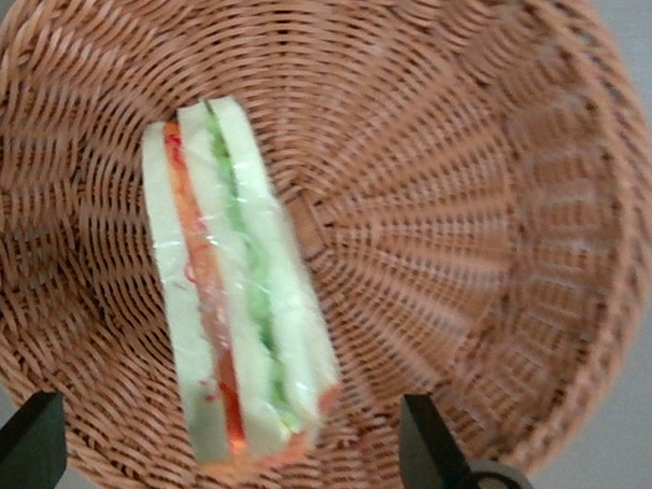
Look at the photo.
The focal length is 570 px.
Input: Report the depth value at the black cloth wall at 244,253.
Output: This photo doesn't show any black cloth wall.
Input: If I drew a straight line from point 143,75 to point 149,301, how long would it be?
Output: Roughly 11.2cm in a straight line.
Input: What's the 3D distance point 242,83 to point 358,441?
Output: 18.8cm
